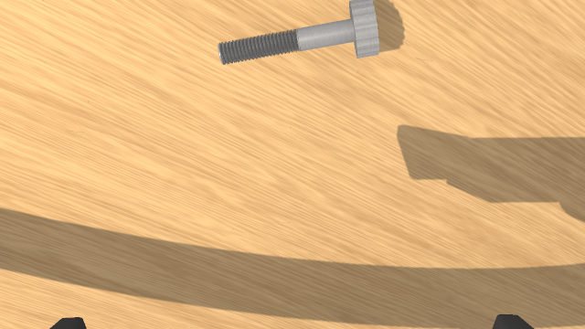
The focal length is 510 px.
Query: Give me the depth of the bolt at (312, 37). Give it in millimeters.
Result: 257 mm
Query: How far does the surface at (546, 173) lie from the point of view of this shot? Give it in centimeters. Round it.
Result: 34 cm
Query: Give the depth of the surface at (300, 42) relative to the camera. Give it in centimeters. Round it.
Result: 26 cm
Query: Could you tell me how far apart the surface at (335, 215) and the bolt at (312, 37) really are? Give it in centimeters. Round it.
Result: 15 cm
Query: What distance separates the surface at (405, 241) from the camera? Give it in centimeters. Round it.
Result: 38 cm
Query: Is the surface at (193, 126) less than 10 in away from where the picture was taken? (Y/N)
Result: N
